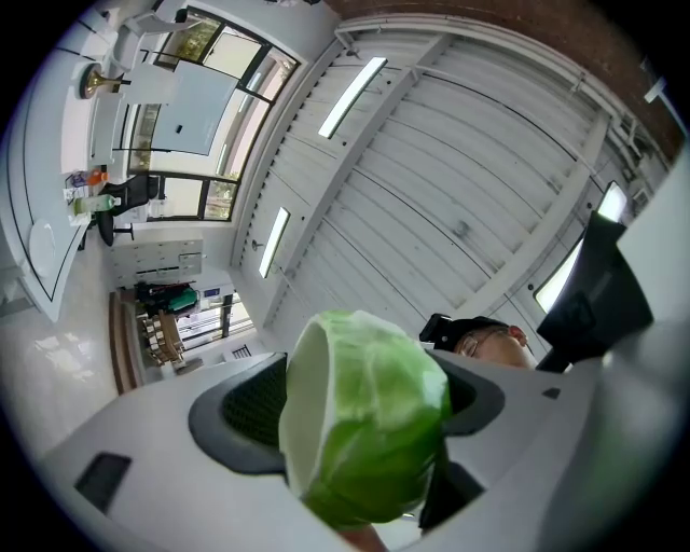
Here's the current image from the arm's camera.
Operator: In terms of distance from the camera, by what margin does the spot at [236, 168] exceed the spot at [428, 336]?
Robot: 2.13 m
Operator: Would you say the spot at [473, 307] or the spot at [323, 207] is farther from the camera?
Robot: the spot at [323, 207]
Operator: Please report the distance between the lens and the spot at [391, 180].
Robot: 1.51 m
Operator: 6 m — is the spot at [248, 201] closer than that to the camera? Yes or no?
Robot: yes
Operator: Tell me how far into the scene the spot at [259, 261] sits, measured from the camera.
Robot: 3.17 m
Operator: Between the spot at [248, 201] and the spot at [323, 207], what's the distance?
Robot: 2.07 m
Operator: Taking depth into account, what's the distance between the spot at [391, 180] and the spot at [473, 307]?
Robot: 1.46 m
